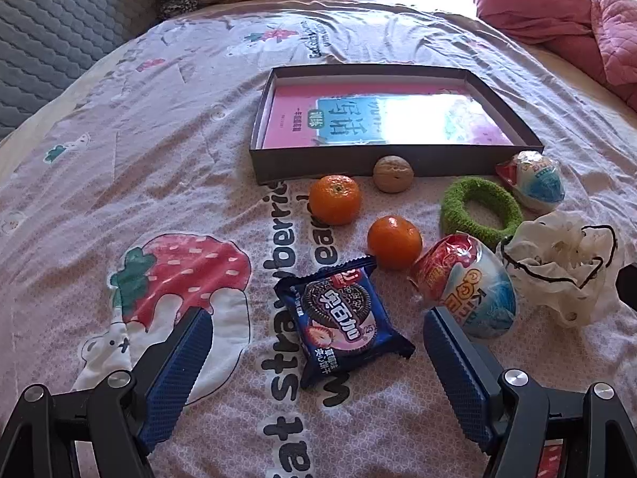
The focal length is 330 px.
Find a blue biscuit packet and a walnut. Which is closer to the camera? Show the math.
Blue biscuit packet: at (344, 326), depth ≈ 18.0 cm
Walnut: at (393, 174), depth ≈ 27.0 cm
Comparison: 18.0 < 27.0
Closer: blue biscuit packet
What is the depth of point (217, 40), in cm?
61.2
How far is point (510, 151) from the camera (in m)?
0.280
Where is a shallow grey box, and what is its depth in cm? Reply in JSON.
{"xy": [273, 113], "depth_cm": 39.0}
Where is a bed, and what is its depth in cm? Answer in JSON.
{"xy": [59, 157], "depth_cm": 33.4}
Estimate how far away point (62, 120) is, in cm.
40.2
